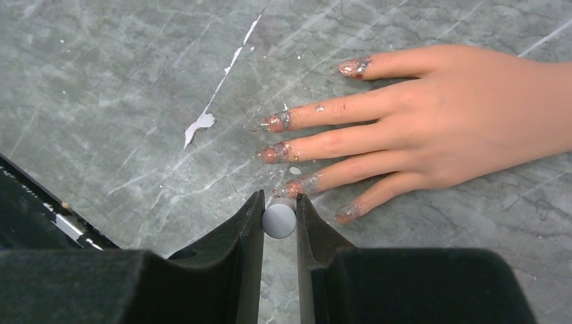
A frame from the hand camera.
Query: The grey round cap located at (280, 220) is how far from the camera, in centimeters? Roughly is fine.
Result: about 14 centimeters
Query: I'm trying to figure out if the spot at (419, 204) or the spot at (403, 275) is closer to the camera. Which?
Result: the spot at (403, 275)
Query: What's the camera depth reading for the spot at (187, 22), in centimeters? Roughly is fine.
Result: about 23 centimeters
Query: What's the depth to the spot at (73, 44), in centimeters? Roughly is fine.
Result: about 25 centimeters
